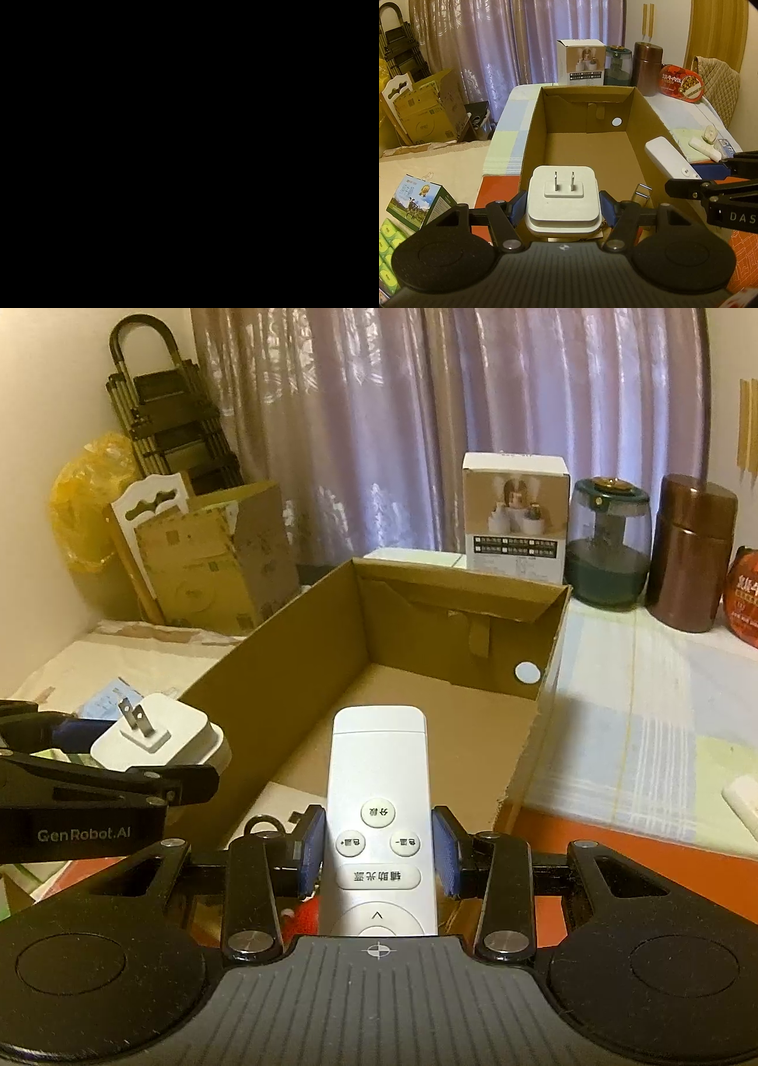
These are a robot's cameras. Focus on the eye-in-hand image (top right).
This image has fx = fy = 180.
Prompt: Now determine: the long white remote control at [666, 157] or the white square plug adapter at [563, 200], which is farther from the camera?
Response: The long white remote control, by depth.

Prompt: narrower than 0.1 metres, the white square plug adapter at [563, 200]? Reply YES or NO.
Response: YES

